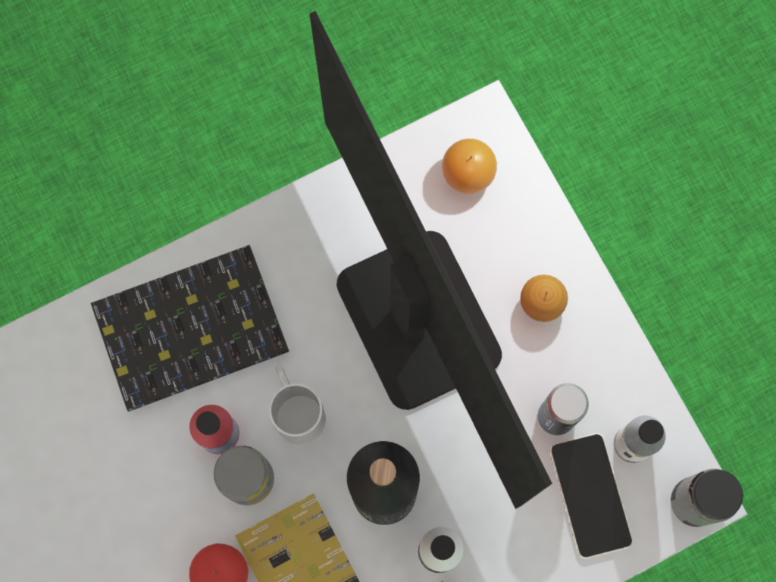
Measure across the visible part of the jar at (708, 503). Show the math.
True size ≈ 6.5 cm
Edge pixels: (698, 473), (715, 522)
Size in the image = sqrt((715 - 698)^2 + (522 - 473)^2) = 52 px
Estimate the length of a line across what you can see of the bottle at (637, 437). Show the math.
True size ≈ 5.0 cm
Edge pixels: (628, 423), (650, 456)
Size in the image = sqrt((650 - 628)^2 + (456 - 423)^2) = 40 px
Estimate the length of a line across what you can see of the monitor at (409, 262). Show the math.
True size ≈ 16.9 cm
Edge pixels: (341, 296), (448, 243)
Size in the image = sqrt((448 - 341)^2 + (296 - 243)^2) = 119 px
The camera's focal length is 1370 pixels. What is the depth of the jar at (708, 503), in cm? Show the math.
Distance from the camera = focal length * true size / size in the image = 1370 * 6.5 / 52 = 171.2 cm
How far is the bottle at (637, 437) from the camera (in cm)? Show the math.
Distance from the camera = focal length * true size / size in the image = 1370 * 5.0 / 40 = 171.2 cm
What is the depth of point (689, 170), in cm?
262.2
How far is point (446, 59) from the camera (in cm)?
267.4
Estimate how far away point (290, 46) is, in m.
2.681
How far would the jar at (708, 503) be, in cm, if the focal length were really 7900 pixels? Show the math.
Distance from the camera = focal length * true size / size in the image = 7900 * 6.5 / 52 = 987.5 cm
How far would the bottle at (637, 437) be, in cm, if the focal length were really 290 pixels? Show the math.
Distance from the camera = focal length * true size / size in the image = 290 * 5.0 / 40 = 36.2 cm
